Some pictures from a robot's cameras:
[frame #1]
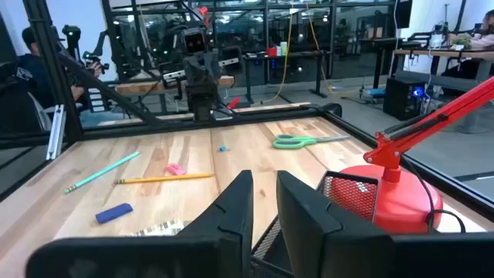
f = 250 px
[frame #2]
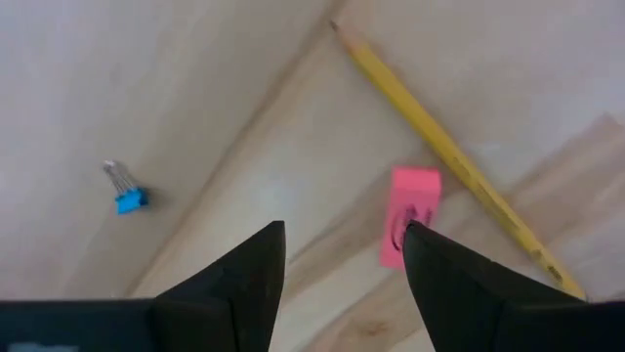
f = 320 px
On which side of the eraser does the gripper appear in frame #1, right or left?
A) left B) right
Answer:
B) right
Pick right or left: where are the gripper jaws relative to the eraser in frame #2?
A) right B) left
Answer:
B) left
